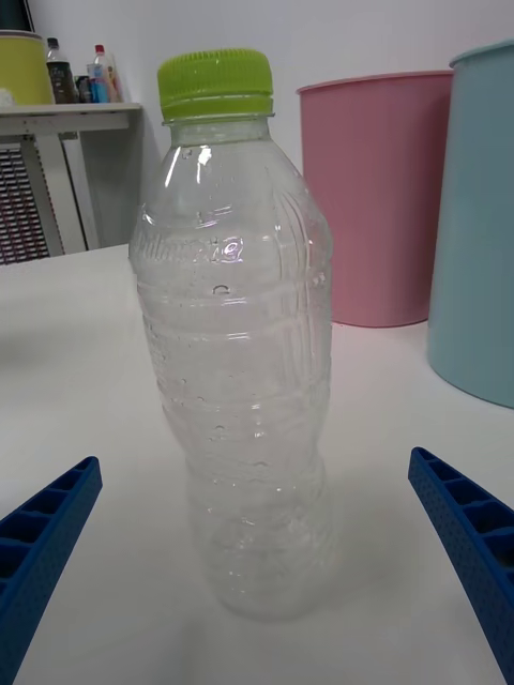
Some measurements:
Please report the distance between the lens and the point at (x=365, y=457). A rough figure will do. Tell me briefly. The point at (x=365, y=457) lies at roughly 26 cm from the camera.
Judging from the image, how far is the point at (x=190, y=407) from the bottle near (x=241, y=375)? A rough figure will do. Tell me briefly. The estimated distance from the bottle near (x=241, y=375) to the point at (x=190, y=407) is 2 cm.
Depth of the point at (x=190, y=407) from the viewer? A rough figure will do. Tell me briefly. From the lens, the point at (x=190, y=407) is about 13 cm away.
